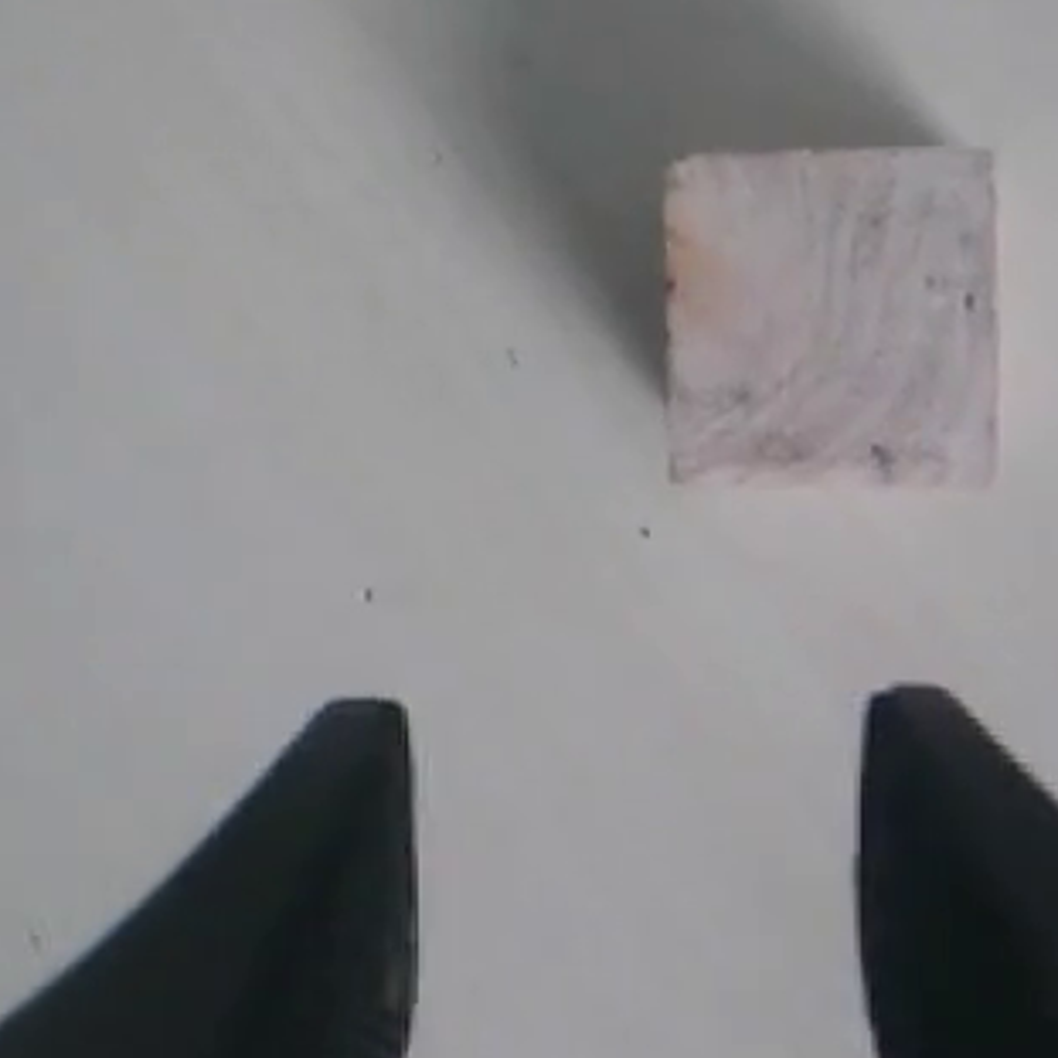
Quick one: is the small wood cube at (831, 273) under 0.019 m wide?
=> No.
